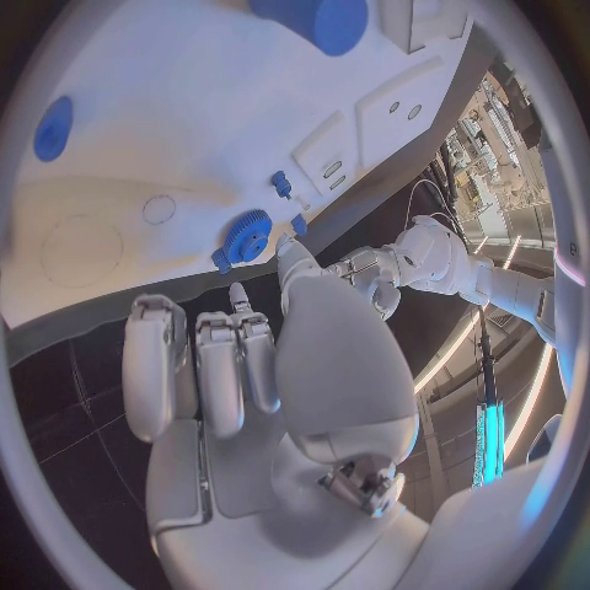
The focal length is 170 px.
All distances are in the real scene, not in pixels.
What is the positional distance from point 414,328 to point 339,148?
124.2 centimetres

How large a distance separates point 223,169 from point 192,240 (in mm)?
71

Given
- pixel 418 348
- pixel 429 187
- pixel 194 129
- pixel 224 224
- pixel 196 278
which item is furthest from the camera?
pixel 418 348

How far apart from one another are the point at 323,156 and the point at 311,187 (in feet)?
0.176

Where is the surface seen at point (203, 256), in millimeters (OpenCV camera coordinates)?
(-101, -36, 178)

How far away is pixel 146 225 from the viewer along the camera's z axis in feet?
0.292

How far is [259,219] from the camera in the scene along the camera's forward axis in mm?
164

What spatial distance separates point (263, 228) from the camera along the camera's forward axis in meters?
0.178

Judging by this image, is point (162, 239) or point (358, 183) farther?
point (358, 183)

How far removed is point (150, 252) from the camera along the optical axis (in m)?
0.112

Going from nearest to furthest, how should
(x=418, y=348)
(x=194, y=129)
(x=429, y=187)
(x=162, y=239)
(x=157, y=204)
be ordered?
(x=194, y=129), (x=157, y=204), (x=162, y=239), (x=429, y=187), (x=418, y=348)

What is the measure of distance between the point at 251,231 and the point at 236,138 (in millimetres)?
89

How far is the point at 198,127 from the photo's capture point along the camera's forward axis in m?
0.061

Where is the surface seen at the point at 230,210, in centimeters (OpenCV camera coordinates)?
(-5.6, -6.3, 14.4)

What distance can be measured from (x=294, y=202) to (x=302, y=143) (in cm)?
8.5

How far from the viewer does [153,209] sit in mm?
83

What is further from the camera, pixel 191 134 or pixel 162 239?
pixel 162 239

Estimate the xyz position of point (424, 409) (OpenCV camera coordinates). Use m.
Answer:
(2.061, 1.418, 1.819)

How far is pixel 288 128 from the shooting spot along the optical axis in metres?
0.098

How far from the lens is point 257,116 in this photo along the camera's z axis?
0.077 metres

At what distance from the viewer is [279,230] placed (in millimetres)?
252

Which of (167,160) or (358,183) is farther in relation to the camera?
(358,183)

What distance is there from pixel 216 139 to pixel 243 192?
5.9 cm
